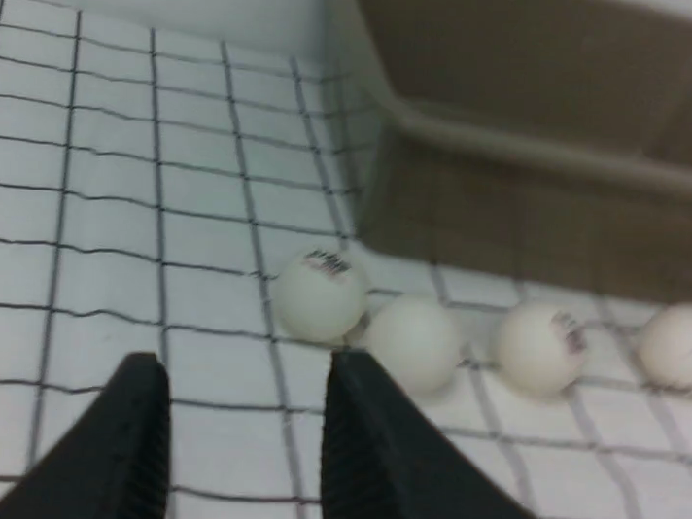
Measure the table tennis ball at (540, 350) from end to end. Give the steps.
Actual span ≈ 4.0 cm
Edges: (540, 303), (540, 397)
Span in the image = 397 - 303 = 94 px
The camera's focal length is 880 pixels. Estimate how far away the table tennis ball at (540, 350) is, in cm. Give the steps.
Depth = focal length * actual span / span in the image = 880 * 4.0 / 94 = 37.4 cm
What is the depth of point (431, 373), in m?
0.351
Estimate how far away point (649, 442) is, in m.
0.387
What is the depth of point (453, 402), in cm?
37.1
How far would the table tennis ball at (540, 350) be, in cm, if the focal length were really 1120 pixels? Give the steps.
Depth = focal length * actual span / span in the image = 1120 * 4.0 / 94 = 47.7 cm
